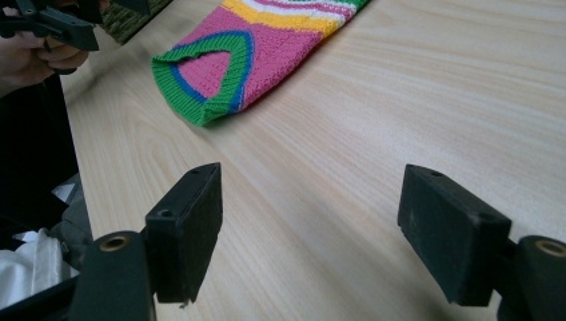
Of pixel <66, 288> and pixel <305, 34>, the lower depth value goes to pixel <66, 288>.
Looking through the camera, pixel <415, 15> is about 6.8 inches away.
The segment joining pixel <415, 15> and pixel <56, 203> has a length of 24.0 inches.
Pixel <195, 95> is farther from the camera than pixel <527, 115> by 4.5 inches.
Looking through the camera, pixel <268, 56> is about 8.0 inches away.
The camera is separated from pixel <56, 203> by 20.1 inches.
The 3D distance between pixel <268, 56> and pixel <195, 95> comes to 2.7 inches.
